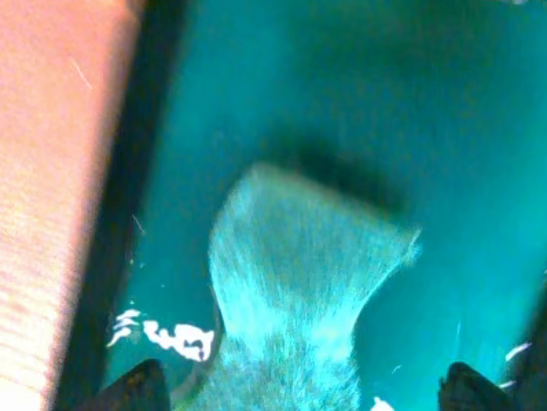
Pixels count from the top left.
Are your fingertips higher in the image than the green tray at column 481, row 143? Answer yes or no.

No.

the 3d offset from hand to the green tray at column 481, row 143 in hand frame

The move is 0.07 metres to the right, 0.02 metres up and 0.11 metres forward.

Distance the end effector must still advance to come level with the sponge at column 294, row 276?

Approx. 0.07 metres.

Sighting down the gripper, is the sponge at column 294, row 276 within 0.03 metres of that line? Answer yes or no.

Yes

